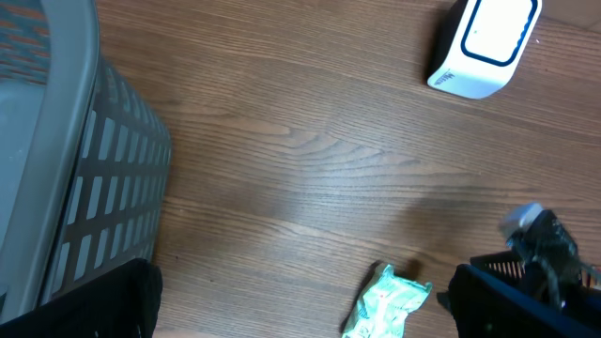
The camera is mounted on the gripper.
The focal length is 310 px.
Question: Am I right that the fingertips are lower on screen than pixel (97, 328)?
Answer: no

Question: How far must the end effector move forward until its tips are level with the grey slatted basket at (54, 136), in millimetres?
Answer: 55

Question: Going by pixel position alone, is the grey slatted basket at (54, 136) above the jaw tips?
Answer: yes

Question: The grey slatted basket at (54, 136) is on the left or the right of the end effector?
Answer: left

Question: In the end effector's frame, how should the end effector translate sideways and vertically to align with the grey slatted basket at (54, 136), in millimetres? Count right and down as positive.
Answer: -108, -27

